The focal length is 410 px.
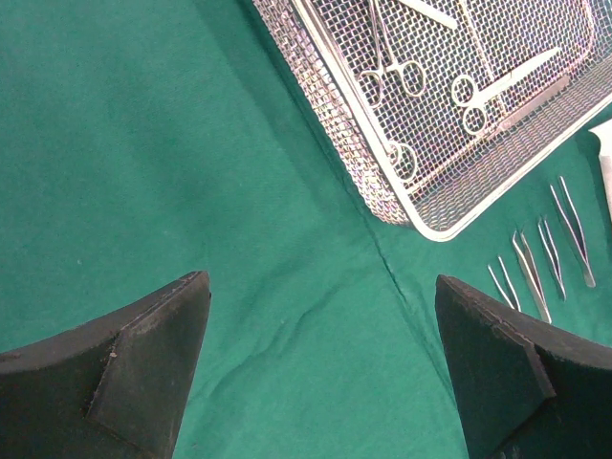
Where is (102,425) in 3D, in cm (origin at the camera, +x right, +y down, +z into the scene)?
(-3.9, 3.8, 8.1)

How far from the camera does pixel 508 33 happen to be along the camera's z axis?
0.365 metres

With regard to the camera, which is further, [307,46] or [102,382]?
[307,46]

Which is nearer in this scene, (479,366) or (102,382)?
(102,382)

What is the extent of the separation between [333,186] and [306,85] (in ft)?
0.253

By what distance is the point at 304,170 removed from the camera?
0.307 m

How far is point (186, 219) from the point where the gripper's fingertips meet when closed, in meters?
0.157

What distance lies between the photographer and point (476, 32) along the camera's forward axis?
35.1 centimetres

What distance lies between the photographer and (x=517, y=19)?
368 mm

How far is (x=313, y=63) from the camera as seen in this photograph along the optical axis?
250 mm

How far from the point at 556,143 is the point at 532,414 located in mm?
299

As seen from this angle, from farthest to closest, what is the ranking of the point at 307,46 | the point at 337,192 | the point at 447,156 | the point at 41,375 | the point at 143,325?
the point at 447,156 > the point at 337,192 > the point at 307,46 > the point at 143,325 > the point at 41,375

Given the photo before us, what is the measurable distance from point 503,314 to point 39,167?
25.7cm

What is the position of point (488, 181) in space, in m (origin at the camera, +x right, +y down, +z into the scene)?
(0.142, -0.038, 0.315)

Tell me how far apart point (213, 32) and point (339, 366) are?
26.2 cm

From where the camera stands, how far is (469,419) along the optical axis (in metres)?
0.111

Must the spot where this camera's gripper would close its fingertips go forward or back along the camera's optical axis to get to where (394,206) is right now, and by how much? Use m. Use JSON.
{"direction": "forward", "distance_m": 0.129}

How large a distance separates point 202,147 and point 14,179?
107 millimetres

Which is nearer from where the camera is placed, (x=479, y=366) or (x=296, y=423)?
(x=479, y=366)

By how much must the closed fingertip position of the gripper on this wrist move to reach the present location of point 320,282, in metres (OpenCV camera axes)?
(0.006, 0.022, 0.169)

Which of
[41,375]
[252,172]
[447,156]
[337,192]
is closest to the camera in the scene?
[41,375]

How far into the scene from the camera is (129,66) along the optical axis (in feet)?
0.850

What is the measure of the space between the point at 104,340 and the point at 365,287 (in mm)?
265

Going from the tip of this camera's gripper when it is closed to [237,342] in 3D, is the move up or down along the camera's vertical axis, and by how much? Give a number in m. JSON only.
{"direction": "down", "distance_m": 0.062}

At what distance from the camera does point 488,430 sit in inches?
3.87

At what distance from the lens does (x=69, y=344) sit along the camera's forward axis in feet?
0.276

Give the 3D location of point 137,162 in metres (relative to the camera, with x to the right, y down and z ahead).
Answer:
(-0.106, -0.042, 0.265)
